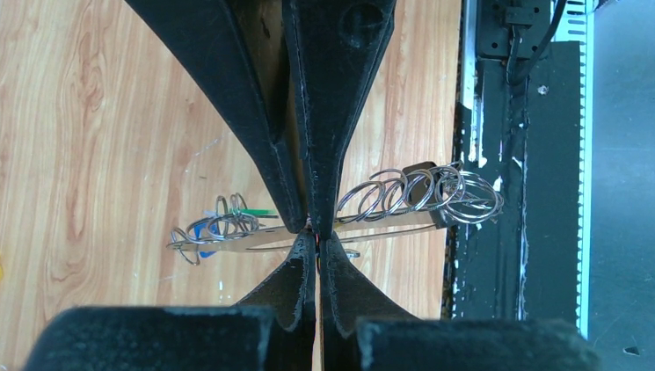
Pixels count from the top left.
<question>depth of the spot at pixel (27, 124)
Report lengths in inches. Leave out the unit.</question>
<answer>14.7</answer>
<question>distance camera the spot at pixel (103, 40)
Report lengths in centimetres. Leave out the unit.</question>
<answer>38.2</answer>
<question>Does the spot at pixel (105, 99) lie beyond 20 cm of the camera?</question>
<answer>Yes.</answer>
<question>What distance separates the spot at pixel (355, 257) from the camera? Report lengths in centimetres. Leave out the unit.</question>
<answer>36.2</answer>
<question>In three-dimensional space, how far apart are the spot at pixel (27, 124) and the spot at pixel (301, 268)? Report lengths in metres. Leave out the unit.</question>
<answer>0.408</answer>
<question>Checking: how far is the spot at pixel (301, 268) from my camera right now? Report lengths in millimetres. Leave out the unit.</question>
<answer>102</answer>
